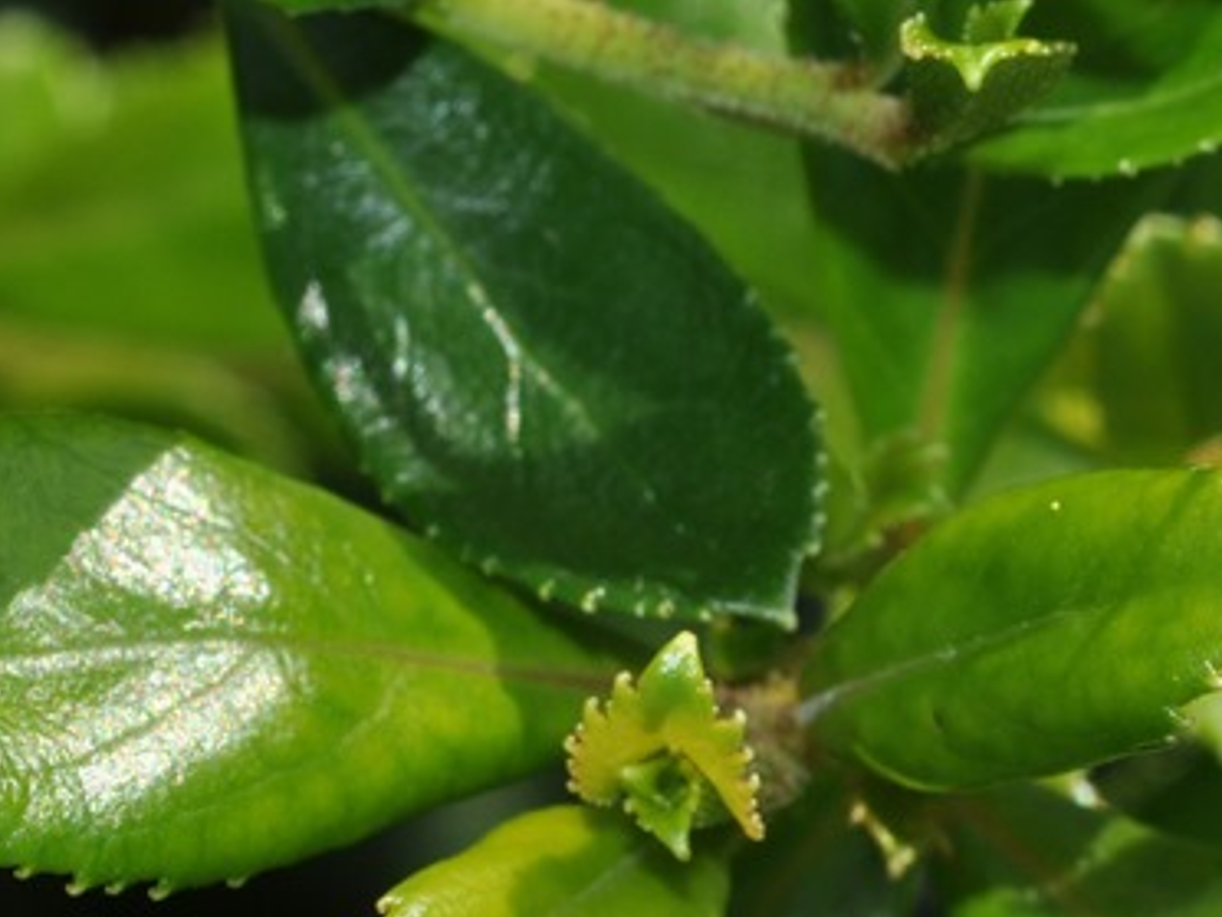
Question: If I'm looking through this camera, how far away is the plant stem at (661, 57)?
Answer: 11.0 centimetres

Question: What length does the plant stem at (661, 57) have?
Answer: 1.1 centimetres

